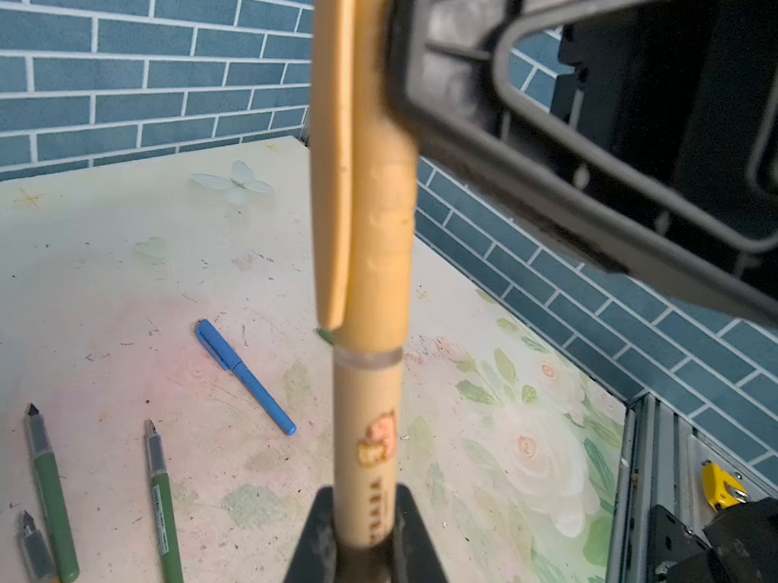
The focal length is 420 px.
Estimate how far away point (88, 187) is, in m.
0.492
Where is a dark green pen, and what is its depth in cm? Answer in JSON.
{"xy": [158, 479], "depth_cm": 30.7}
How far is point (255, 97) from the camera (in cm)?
67.1
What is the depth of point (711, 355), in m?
0.590
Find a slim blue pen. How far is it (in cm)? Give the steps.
Location: (213, 342)
Endpoints: (197, 323), (293, 434)
Size in pixels = √((293 - 197)² + (434 - 323)²) = 147 px
True size ≈ 13.5 cm
Distance = focal length × true size / size in pixels = 420 × 13.5 / 147 = 38.6 cm
